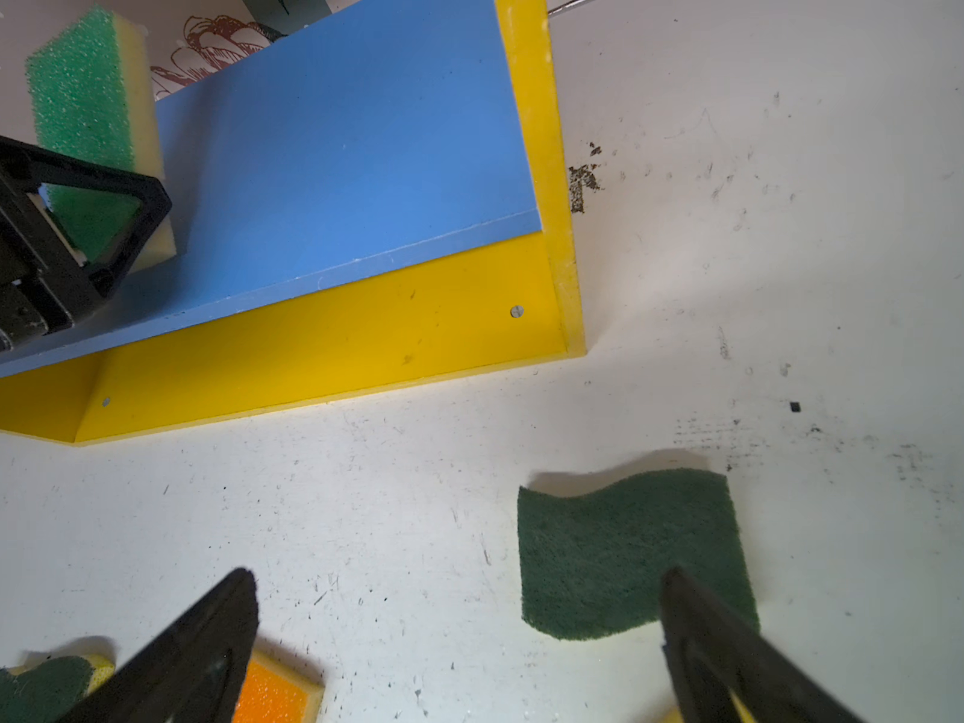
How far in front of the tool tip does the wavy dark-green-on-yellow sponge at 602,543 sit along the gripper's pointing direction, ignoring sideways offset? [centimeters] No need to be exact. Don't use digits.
nine centimetres
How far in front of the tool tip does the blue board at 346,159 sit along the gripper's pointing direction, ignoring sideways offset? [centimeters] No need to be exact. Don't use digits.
seventeen centimetres
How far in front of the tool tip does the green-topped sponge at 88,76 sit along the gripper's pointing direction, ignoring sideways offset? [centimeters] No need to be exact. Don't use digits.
eighteen centimetres
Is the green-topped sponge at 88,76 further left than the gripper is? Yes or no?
yes
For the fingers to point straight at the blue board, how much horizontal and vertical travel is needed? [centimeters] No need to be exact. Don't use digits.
left five centimetres; up eight centimetres
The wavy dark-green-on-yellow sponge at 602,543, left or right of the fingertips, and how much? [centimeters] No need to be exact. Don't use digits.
right eight centimetres
